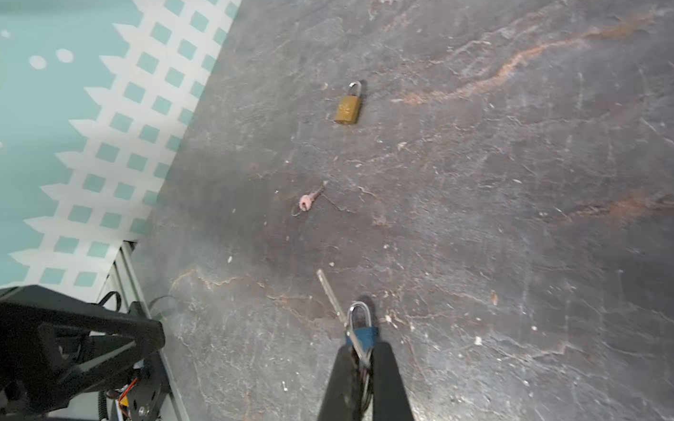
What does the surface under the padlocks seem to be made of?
It looks like stone, or something made to look like stone, with veins running through it.
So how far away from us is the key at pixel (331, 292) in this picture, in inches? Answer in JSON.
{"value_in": 10.6}
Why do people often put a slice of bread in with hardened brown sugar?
The sugar takes up moisture from the bread and softens again.
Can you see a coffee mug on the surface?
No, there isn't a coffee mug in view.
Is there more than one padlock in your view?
Yes, there are two padlocks in view.
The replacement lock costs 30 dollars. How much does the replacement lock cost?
The replacement lock costs 30 dollars.
